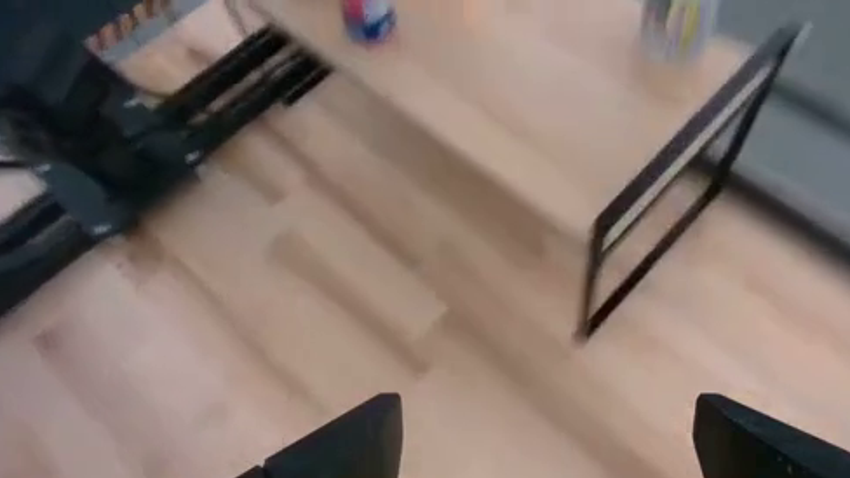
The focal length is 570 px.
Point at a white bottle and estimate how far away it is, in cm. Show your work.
Location: (685, 34)
Edge pixels: (641, 30), (713, 30)
Size in the image = 713 - 641 = 72 px
Physical size ≈ 4.8 cm
Depth = focal length * physical size / size in the image = 570 * 4.8 / 72 = 38.0 cm
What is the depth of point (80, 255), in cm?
53.8
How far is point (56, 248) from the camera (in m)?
0.520
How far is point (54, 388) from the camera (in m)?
0.488
